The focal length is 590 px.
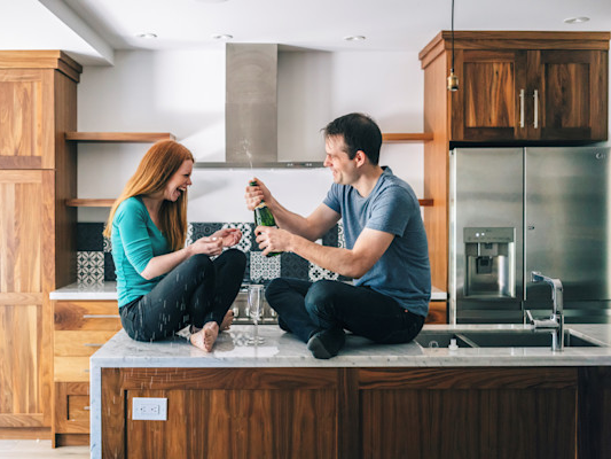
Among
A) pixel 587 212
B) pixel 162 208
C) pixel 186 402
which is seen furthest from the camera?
pixel 587 212

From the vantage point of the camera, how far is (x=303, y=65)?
421cm

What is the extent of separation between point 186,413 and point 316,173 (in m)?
2.51

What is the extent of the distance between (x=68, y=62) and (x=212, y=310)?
2408 mm

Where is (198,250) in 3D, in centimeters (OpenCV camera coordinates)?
(-40, 8, 224)

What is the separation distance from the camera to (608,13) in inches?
134

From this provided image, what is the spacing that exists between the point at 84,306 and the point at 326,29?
2254 millimetres

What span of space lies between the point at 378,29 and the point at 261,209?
1746 millimetres

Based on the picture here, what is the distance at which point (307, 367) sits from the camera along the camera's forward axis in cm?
199

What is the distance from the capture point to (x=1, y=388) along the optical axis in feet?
12.0

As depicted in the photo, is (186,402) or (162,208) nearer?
(186,402)

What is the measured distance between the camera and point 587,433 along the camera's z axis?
2.05 metres

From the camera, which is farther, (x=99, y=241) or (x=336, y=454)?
(x=99, y=241)

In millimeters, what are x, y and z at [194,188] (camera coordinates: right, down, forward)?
(-791, -289, 4192)

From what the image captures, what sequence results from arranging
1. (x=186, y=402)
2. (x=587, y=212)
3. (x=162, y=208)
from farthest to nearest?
(x=587, y=212)
(x=162, y=208)
(x=186, y=402)

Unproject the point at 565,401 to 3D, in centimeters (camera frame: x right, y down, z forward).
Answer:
(89, 58, 204)

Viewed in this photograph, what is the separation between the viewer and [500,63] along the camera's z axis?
3.72m

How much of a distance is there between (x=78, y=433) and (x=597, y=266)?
11.0 ft

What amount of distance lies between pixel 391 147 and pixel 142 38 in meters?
1.84

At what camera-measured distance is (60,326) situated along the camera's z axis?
141 inches

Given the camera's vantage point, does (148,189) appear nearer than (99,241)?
Yes

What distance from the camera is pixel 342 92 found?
421 cm

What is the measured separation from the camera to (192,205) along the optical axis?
4195mm
